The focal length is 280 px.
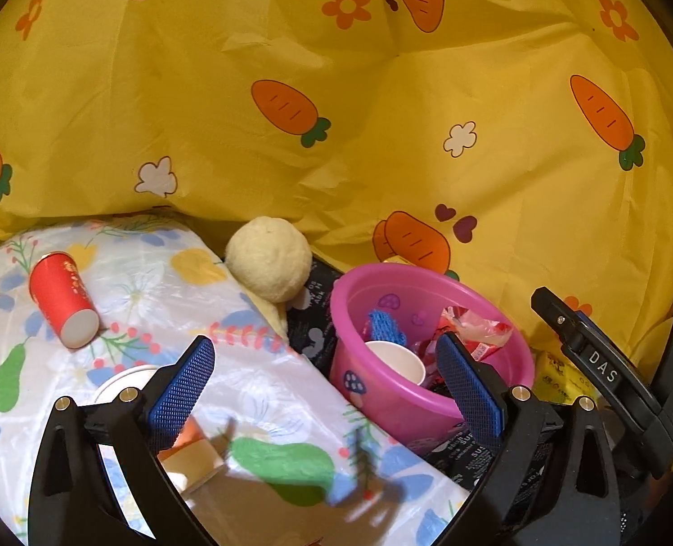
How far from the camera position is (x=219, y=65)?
30.2 cm

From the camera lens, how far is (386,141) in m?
0.476

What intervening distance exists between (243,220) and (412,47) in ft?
1.528

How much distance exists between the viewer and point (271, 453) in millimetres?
181

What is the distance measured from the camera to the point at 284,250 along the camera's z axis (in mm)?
404

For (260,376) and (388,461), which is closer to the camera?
(388,461)

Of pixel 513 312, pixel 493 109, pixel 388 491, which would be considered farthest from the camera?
pixel 513 312

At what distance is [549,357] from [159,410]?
0.509m

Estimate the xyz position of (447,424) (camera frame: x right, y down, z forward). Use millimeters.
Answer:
(100, 136, 203)

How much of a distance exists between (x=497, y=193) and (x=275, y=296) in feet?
1.291

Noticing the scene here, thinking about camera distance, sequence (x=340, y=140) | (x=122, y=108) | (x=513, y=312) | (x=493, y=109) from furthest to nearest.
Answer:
1. (x=340, y=140)
2. (x=513, y=312)
3. (x=493, y=109)
4. (x=122, y=108)

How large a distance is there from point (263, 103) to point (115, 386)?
0.447 metres

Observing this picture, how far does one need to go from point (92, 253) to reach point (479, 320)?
518 millimetres

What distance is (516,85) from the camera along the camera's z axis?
288 mm

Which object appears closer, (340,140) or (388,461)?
(388,461)

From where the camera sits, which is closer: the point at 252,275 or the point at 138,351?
the point at 138,351

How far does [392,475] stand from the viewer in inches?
7.33

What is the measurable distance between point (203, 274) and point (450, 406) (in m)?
0.311

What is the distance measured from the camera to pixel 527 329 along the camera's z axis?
38.9 centimetres

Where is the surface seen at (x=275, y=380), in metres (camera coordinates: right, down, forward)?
(-0.057, 0.102, 0.241)

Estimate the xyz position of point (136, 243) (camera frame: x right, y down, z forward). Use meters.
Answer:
(-0.275, -0.038, 0.303)

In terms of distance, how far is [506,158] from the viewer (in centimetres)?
34.1

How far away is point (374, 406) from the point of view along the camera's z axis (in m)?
0.225
